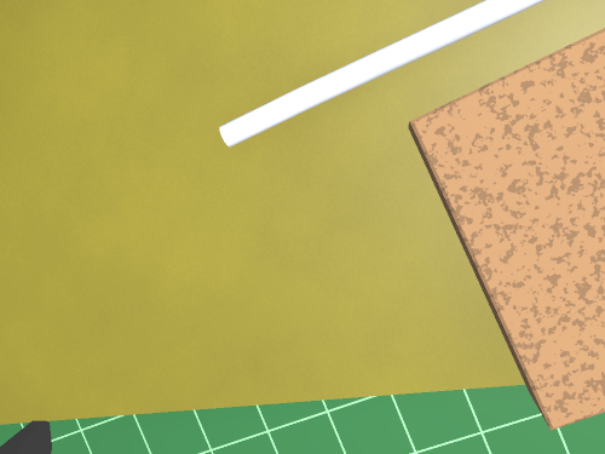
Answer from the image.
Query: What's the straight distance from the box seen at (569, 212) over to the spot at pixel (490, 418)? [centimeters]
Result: 7.2 cm
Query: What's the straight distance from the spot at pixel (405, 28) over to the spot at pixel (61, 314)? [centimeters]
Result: 14.2 cm
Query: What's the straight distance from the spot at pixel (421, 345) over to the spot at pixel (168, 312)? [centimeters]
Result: 8.0 cm
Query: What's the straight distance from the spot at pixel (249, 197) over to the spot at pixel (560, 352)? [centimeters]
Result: 9.6 cm
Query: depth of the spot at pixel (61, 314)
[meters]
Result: About 0.199 m from the camera.
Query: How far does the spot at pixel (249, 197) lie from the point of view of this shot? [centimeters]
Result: Roughly 18.4 cm from the viewpoint.
